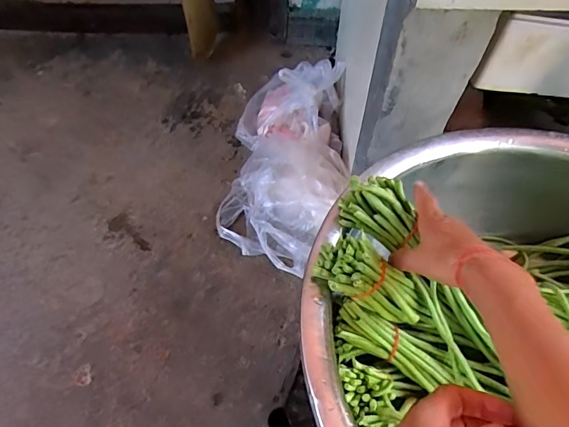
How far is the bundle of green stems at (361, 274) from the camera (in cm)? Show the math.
Opposite edges: (325, 244), (418, 323)
Real size: about 13.5 cm
Size in pixels = sqrt((418 - 325)^2 + (323 - 244)^2) = 122 px
Focal length: about 430 px
Distance from the camera = focal length * real size / size in pixels = 430 * 13.5 / 122 = 47.6 cm
